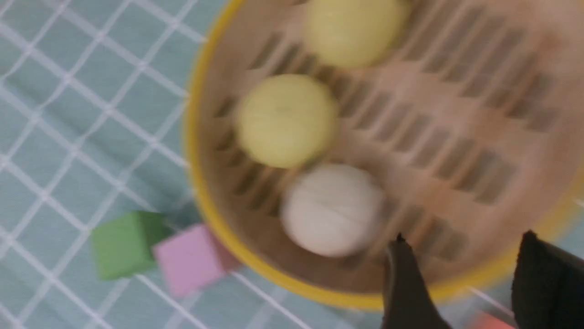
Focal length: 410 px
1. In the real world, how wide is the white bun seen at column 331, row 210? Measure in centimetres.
approx. 6 centimetres
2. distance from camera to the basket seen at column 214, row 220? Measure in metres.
approx. 0.23 metres
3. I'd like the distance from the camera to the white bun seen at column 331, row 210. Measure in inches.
approx. 8 inches
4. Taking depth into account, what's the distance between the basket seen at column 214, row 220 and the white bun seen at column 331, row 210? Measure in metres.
approx. 0.07 metres
